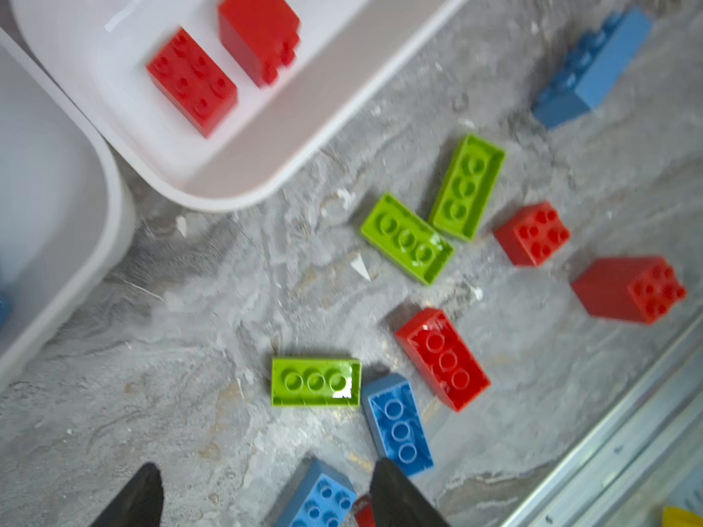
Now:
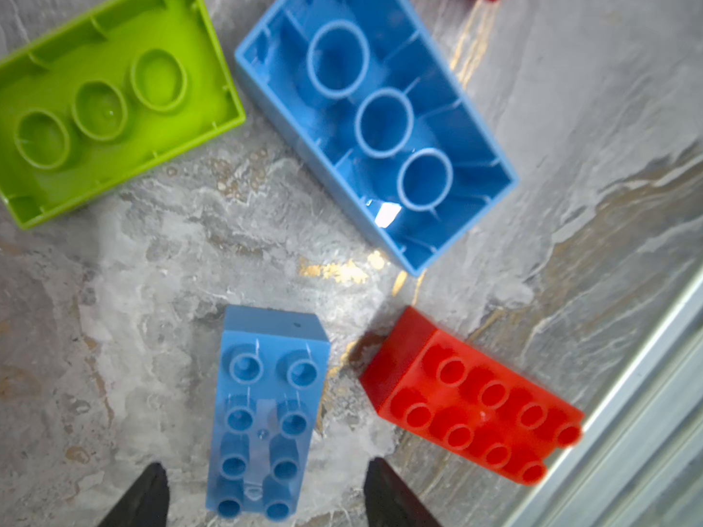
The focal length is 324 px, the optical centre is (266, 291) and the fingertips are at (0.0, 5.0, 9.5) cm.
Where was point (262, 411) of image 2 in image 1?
[321, 513]
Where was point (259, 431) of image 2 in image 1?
[318, 521]
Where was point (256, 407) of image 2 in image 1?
[320, 510]
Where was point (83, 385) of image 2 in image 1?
[238, 465]
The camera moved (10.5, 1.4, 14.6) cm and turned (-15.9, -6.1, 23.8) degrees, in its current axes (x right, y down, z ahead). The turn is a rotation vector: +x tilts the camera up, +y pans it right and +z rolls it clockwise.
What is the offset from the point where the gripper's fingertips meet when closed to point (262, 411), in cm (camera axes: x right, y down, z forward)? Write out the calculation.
Match in image 1: (321, 513)
Lens distortion: small
Without the rotation = (321, 513) rotated by (15.9, 6.1, -23.8) degrees = (408, 365)
Parallax in x = 408 - 262 = 146 px
Pixels from centre = 408 - 266 = 142 px
Depth = (focal length · move right - pixels from centre · move ahead) / parallax = (324 · 10.5 - 142 · 14.6) / 146 = (3402 - 2073.2) / 146 = 1328.8 / 146 = 9.1 cm
Right of the camera ≈ -0.1 cm
Down from the camera ≈ 3.2 cm
From the fingertips = (right, down, depth) - fingertips = (-0.1, 3.2, 9.1) - (0.0, 5.0, 9.5) = (-0.1, -1.8, -0.4) cm
Between the fingers? no
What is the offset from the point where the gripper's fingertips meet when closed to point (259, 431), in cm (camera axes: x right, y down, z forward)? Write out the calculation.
Match in image 1: (318, 521)
Lens distortion: small
Without the rotation = (318, 521) rotated by (15.9, 6.1, -23.8) degrees = (408, 372)
Parallax in x = 408 - 259 = 149 px
Pixels from centre = 408 - 266 = 142 px
Depth = (focal length · move right - pixels from centre · move ahead) / parallax = (324 · 10.5 - 142 · 14.6) / 149 = (3402 - 2073.2) / 149 = 1328.8 / 149 = 8.9 cm
Right of the camera ≈ -0.2 cm
Down from the camera ≈ 3.6 cm
From the fingertips = (right, down, depth) - fingertips = (-0.2, 3.6, 8.9) - (0.0, 5.0, 9.5) = (-0.2, -1.4, -0.6) cm
Between the fingers? maybe
